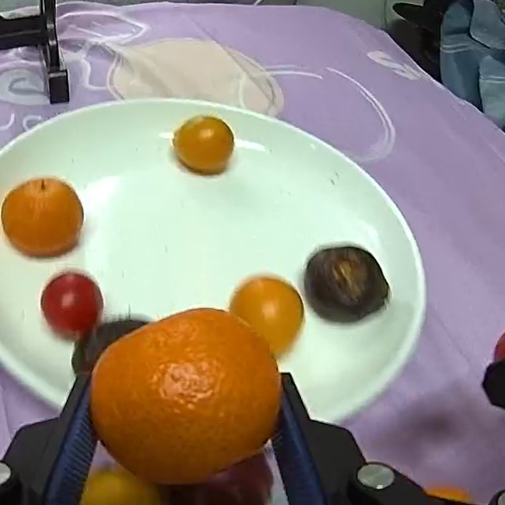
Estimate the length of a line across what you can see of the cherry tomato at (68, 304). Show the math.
Physical size ≈ 2.8 cm
Endpoints: (45, 319), (98, 287)
Size in the image = √((98 - 45)² + (319 - 287)²) = 62 px
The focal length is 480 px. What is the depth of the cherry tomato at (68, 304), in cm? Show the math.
Depth = focal length · physical size / size in the image = 480 · 2.8 / 62 = 21.7 cm
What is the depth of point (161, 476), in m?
0.10
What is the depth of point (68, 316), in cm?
20.6
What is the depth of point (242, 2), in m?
1.05
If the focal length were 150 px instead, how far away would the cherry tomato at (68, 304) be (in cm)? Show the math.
Depth = focal length · physical size / size in the image = 150 · 2.8 / 62 = 6.8 cm
